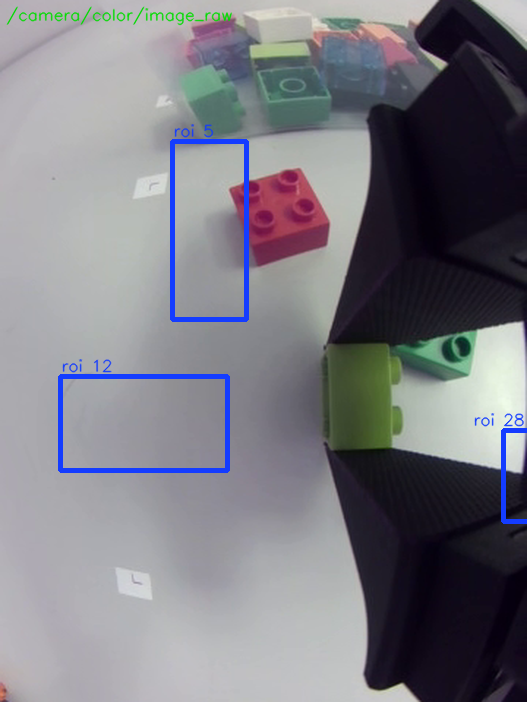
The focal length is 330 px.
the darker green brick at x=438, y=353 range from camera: 10.6 centimetres.
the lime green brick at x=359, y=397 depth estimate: 8.8 centimetres.
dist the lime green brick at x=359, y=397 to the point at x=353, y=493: 2.9 centimetres.
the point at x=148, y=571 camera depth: 11.9 centimetres.
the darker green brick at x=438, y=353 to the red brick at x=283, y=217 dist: 7.6 centimetres.
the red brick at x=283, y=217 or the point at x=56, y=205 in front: The red brick at x=283, y=217.
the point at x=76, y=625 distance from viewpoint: 11.4 centimetres.
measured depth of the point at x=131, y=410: 13.3 centimetres.
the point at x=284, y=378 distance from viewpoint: 12.9 centimetres.
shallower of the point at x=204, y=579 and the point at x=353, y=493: The point at x=353, y=493.
